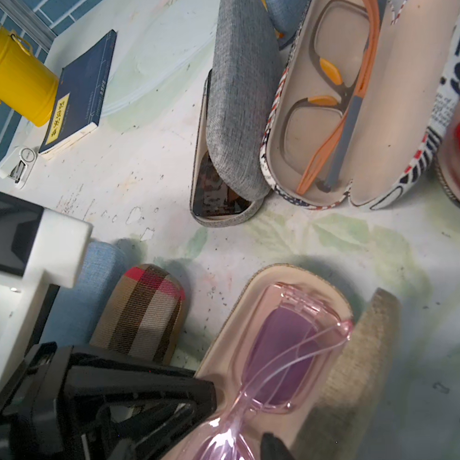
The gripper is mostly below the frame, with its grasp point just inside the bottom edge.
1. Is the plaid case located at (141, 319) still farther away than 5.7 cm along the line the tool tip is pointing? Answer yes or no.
Yes.
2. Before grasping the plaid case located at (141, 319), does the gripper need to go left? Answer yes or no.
Yes.
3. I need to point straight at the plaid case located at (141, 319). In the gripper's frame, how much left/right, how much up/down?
Left by 4.0 cm and down by 4.0 cm.
